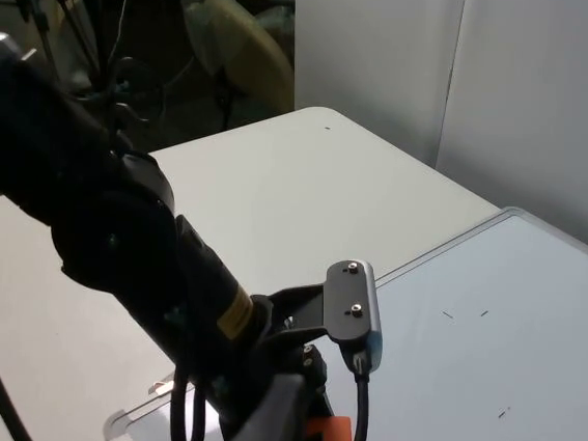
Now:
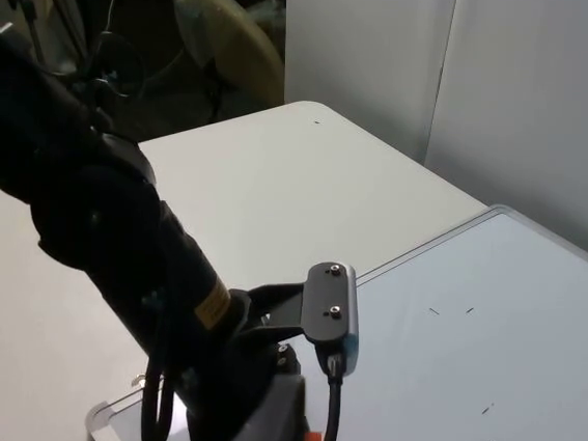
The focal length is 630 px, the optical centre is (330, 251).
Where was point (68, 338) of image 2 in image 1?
[85, 348]
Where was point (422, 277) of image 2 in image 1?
[435, 281]
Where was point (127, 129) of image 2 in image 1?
[142, 140]
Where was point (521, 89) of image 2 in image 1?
[531, 91]
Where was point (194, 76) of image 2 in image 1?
[205, 83]
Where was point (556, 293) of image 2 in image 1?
[571, 294]
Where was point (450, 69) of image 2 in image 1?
[460, 71]
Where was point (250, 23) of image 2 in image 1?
[259, 30]
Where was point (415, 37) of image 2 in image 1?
[424, 41]
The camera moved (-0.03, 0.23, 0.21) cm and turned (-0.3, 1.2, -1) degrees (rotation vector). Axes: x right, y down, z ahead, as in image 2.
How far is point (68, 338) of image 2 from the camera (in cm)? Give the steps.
Same point in image 1: (85, 348)
Lens distortion: small
Without the rotation = (85, 348) rotated by (0.3, -1.2, 1) degrees = (68, 341)
Shift in y = 341 - 338 = 3 px, too small to triangulate
Depth ≈ 63.6 cm
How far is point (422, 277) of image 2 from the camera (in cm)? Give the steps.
Same point in image 1: (435, 281)
Lens distortion: small
Without the rotation = (435, 281) rotated by (0.3, -1.2, 1) degrees = (421, 279)
Shift in y = 279 - 277 = 2 px, too small to triangulate
Depth ≈ 74.2 cm
